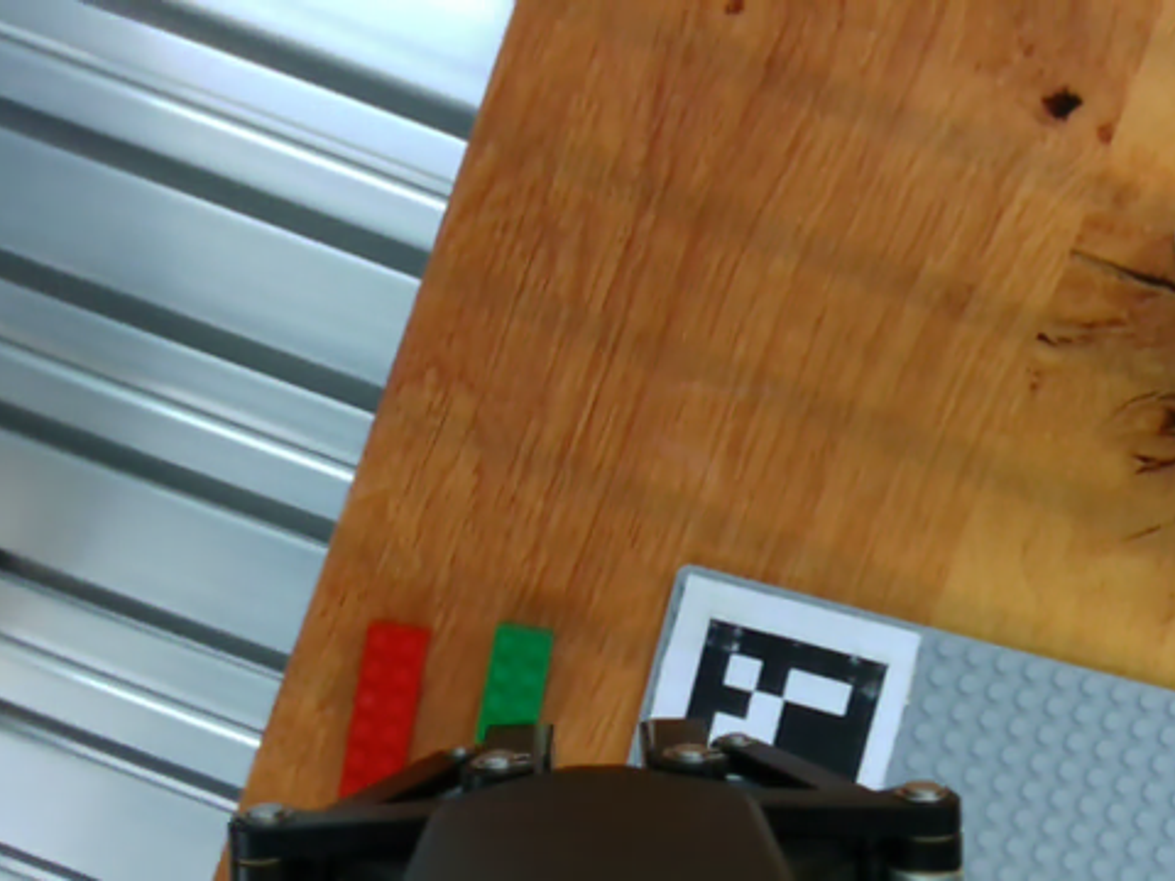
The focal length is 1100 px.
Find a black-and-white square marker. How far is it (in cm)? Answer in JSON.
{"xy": [784, 671], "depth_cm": 30.3}
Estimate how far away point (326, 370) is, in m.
0.31
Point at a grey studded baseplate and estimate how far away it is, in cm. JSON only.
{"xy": [1134, 781], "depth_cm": 30.3}
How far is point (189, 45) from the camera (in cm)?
30.6
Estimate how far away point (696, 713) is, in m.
0.30
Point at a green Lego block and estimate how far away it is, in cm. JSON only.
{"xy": [525, 644], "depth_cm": 30.0}
